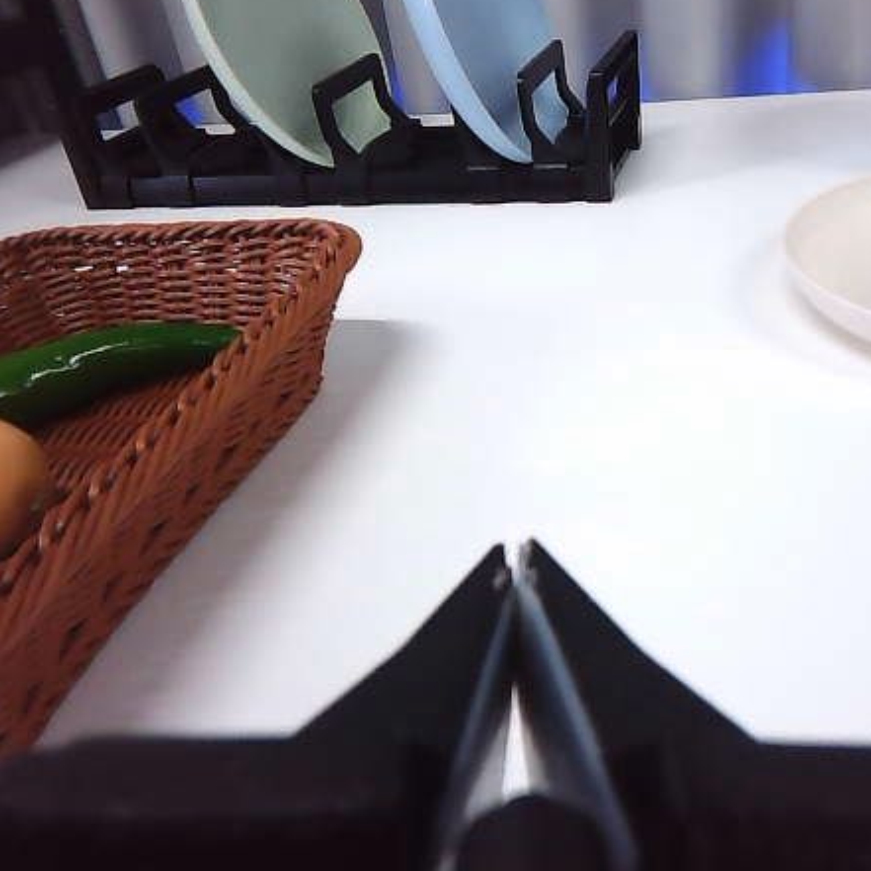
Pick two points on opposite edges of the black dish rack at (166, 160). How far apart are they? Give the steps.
Real size ≈ 41.2 cm
Edge pixels: (71, 154), (638, 115)
Apparent size = sqrt((638 - 71)^2 + (154 - 115)^2) = 568 px
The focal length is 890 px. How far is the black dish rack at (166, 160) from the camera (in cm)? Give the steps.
Depth = focal length * real size / apparent size = 890 * 41.2 / 568 = 64.6 cm
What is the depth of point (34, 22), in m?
0.820
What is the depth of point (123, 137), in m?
0.674
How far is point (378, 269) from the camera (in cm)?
51.7
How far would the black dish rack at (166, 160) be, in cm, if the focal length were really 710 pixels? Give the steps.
Depth = focal length * real size / apparent size = 710 * 41.2 / 568 = 51.5 cm
